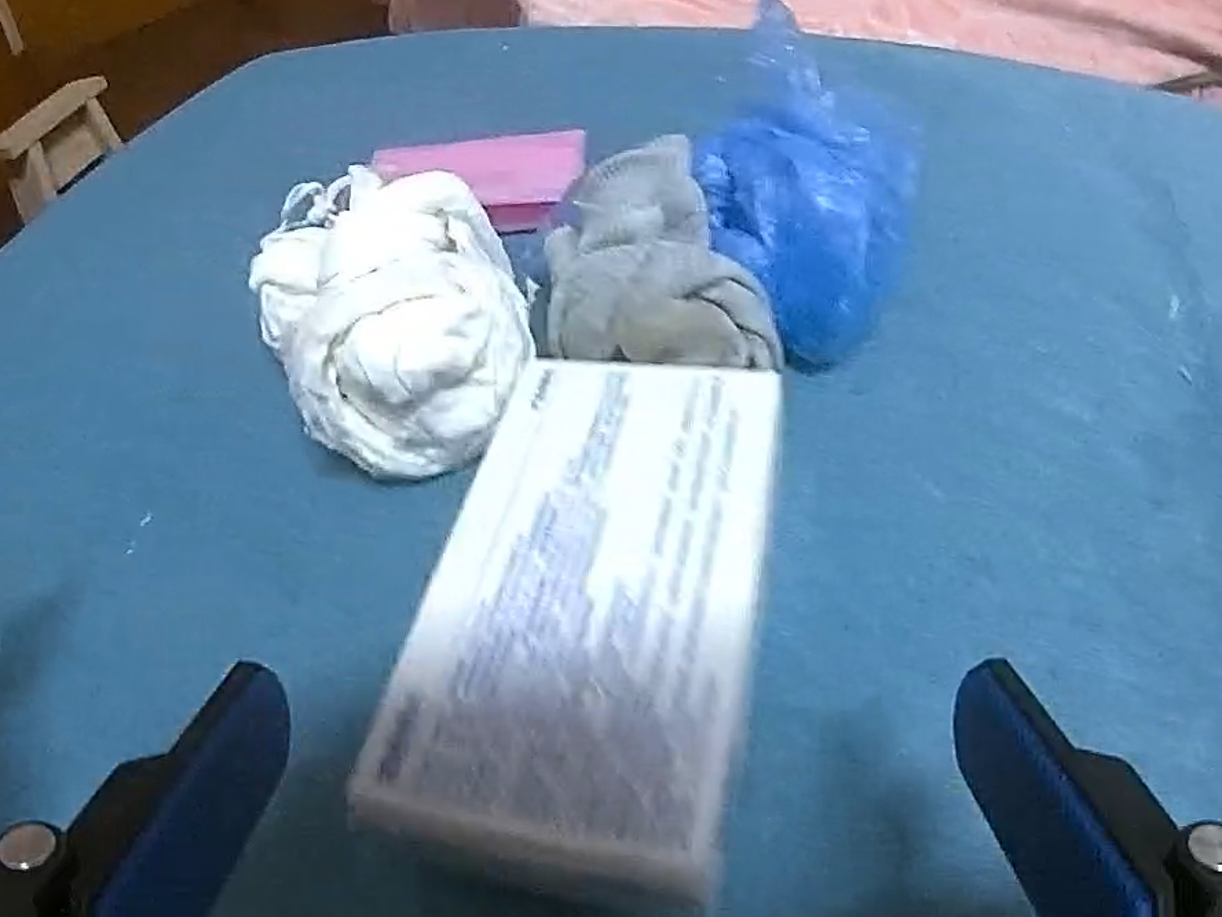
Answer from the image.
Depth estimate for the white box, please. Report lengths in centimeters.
Approx. 12.1 cm.
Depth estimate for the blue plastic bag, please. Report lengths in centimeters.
Approx. 19.2 cm.
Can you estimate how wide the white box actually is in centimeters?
Approx. 5.5 cm.
